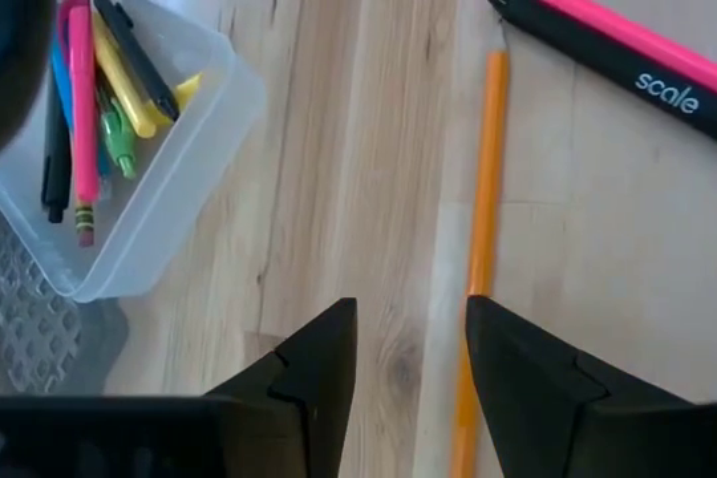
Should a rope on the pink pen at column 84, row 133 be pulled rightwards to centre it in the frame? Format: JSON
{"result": "yes"}
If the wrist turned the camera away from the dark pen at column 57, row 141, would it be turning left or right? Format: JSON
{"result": "right"}
